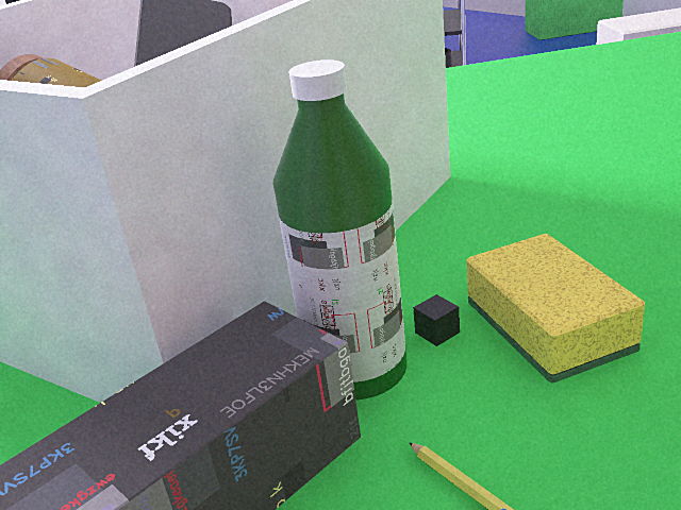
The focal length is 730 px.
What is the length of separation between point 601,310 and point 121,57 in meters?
0.515

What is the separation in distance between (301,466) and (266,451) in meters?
0.034

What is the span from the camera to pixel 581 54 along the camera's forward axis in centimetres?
103.4

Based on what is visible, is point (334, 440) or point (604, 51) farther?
point (604, 51)

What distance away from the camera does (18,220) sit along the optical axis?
43.2cm

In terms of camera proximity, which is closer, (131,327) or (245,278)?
(131,327)

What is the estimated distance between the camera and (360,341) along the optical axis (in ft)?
1.456

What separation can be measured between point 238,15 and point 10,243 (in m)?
0.406

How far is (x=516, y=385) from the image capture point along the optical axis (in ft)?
1.514

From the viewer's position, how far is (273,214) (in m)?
0.492

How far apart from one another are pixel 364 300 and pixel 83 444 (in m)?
0.171

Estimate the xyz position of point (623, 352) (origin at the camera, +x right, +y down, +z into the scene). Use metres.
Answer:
(0.182, 0.063, 0.469)

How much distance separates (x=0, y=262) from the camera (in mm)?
471

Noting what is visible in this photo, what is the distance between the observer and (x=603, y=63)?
0.990 m

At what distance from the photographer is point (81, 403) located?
49.7cm

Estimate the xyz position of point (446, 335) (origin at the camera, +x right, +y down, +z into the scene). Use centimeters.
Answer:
(7.3, 5.6, 50.6)

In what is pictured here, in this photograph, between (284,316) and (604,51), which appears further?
(604,51)

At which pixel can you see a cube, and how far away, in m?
[436, 320], 0.494 m

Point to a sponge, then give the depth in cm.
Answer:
[554, 306], 46.2 cm

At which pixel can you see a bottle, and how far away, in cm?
(341, 228), 40.4 cm
